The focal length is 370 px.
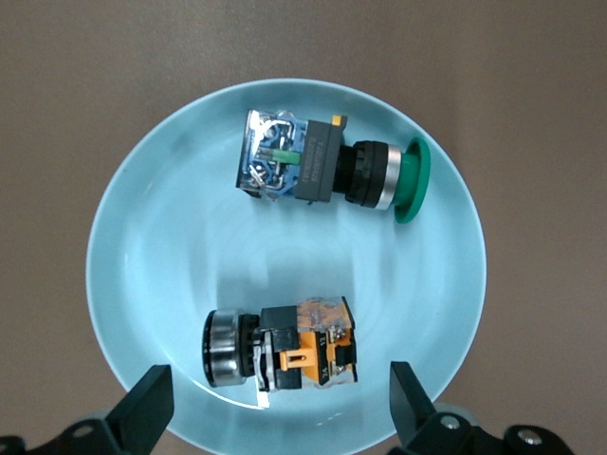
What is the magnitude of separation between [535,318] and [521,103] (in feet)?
0.377

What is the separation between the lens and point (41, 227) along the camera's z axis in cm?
17.9

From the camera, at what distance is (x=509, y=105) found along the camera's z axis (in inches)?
7.19

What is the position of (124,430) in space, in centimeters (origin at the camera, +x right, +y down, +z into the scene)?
(-5.7, 6.2, 11.3)

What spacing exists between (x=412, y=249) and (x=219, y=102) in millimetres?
116

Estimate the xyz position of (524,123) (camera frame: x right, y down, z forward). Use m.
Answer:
(0.111, -0.055, 0.184)

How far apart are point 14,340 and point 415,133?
222 mm

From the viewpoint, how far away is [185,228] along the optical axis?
0.592ft

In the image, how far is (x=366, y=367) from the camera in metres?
0.197

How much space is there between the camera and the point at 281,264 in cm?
18.7

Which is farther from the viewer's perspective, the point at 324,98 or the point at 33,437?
the point at 33,437

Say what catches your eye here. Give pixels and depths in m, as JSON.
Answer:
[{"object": "green cap", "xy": [412, 182], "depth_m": 0.155}, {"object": "light blue plate", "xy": [171, 247], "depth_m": 0.181}, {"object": "orange switch", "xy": [285, 347], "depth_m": 0.157}]

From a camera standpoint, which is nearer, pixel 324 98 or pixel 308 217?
pixel 324 98

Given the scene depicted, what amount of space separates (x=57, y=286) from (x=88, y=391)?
0.058 meters

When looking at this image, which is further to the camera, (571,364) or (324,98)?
(571,364)

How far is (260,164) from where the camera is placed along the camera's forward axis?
152mm

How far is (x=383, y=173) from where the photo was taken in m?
0.152

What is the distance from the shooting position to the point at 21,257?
7.09 inches
